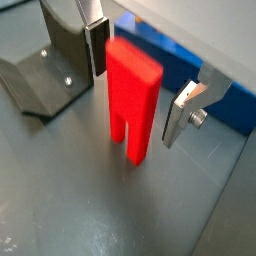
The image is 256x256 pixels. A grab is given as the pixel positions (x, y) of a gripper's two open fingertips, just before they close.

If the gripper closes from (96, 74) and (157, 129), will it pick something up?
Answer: Yes

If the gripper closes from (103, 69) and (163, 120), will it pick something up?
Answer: Yes

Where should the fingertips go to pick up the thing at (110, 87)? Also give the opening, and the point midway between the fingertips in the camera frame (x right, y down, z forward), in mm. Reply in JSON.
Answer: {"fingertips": [[95, 70], [171, 123]], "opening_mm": 87, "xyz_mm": [4, -24, 148]}

